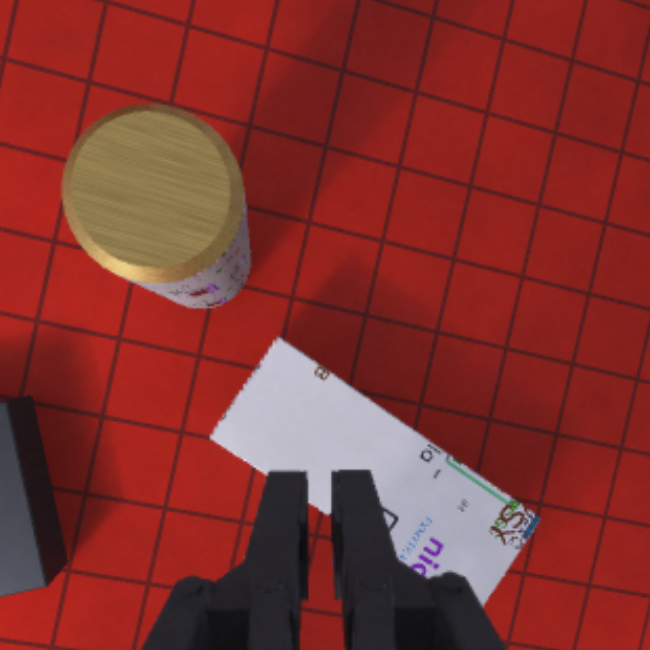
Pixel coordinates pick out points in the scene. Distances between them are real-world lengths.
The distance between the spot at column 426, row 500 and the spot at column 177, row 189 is 195 mm.
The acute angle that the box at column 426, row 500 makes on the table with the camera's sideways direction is 35 deg.
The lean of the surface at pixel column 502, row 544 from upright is 90 deg.
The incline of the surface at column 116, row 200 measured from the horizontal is 0 deg.
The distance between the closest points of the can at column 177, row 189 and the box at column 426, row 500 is 32 mm.
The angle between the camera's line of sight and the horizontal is 82 deg.
